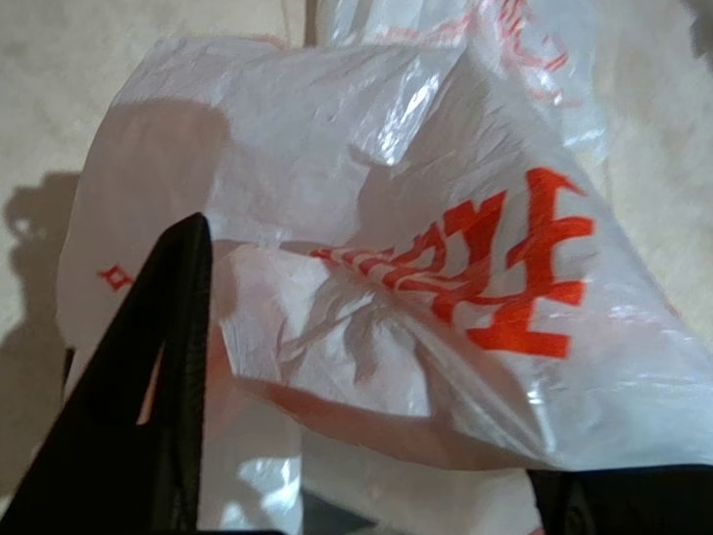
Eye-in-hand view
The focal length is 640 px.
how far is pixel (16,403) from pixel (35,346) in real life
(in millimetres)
50 mm

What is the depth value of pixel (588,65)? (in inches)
22.4 in

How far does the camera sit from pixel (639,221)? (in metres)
0.671 m

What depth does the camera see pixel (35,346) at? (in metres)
0.506 m

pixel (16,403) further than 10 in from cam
Yep

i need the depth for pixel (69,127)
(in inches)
20.2 in

